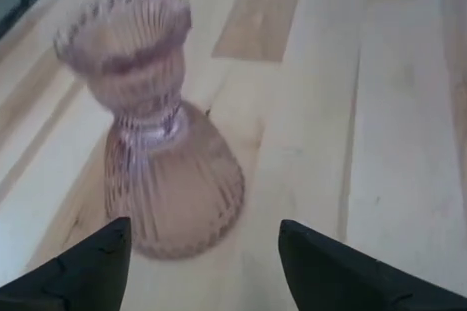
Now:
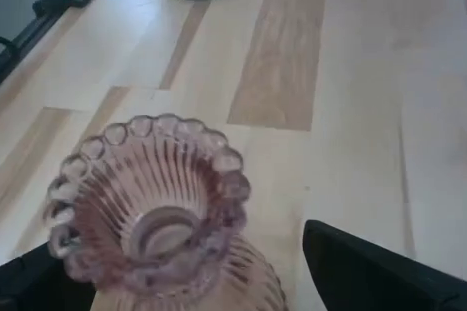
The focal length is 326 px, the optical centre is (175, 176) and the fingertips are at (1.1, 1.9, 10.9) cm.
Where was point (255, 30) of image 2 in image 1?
out of view
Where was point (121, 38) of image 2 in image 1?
out of view
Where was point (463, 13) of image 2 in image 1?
out of view
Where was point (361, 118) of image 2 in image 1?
[325, 53]
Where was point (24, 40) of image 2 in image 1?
out of view
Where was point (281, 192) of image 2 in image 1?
[250, 107]
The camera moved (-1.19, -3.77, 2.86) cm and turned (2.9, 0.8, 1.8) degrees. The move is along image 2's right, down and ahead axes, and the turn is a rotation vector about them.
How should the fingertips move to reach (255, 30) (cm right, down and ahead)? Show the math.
In image 1: out of view, so can't triangulate
Estimated depth ≈ 23.6 cm
Right of the camera = (x - centre x) · depth / focal length = (255 - 175) · 23.6 / 326 = 5.8 cm
Down from the camera = (y - centre y) · depth / focal length = (30 - 176) · 23.6 / 326 = -10.6 cm
From the fingertips = (right, down, depth) - fingertips = (5.8, -10.6, 23.6) - (1.1, 1.9, 10.9) = (4.7, -12.5, 12.7) cm
Would the fingertips close on that exact spot? no
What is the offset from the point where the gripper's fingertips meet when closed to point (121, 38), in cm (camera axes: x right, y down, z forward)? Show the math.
In image 1: out of view, so can't triangulate
Estimated depth ≈ 26.1 cm
Right of the camera = (x - centre x) · depth / focal length = (121 - 175) · 26.1 / 326 = -4.3 cm
Down from the camera = (y - centre y) · depth / focal length = (38 - 176) · 26.1 / 326 = -11.0 cm
From the fingertips = (right, down, depth) - fingertips = (-4.3, -11.0, 26.1) - (1.1, 1.9, 10.9) = (-5.4, -12.9, 15.2) cm
Would the fingertips close on that exact spot? no
